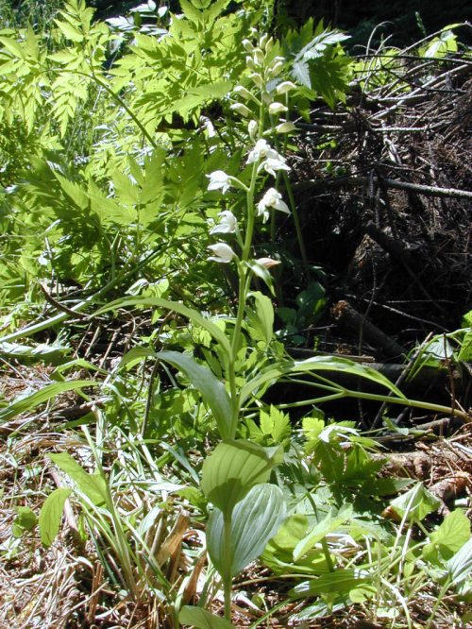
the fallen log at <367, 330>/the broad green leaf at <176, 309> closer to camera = the broad green leaf
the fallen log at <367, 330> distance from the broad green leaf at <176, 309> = 0.410 metres
